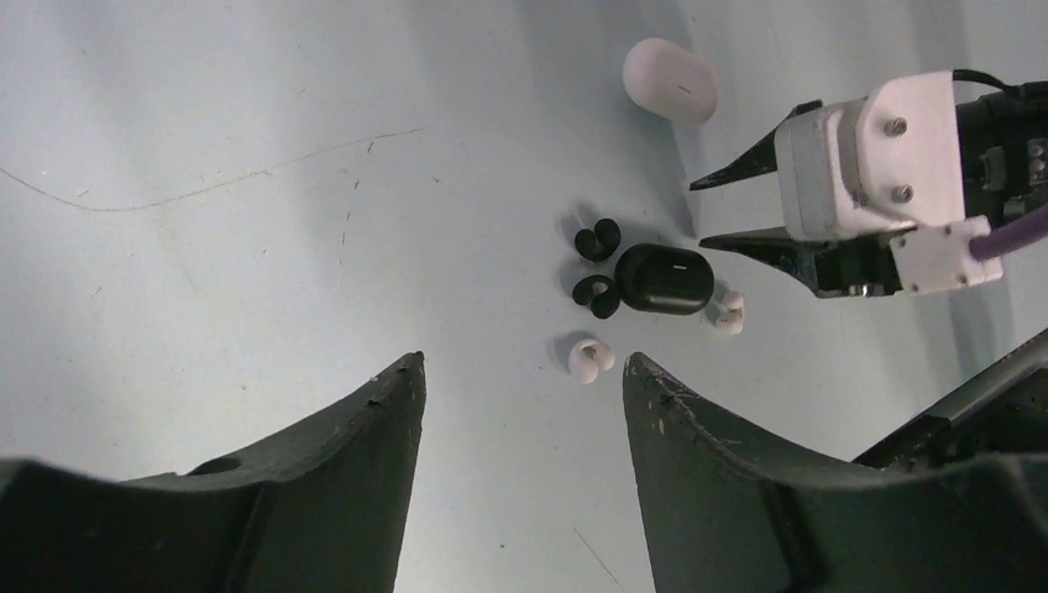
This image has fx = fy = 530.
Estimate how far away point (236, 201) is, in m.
0.232
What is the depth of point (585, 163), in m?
0.305
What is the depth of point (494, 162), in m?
0.282
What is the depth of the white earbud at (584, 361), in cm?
31.8
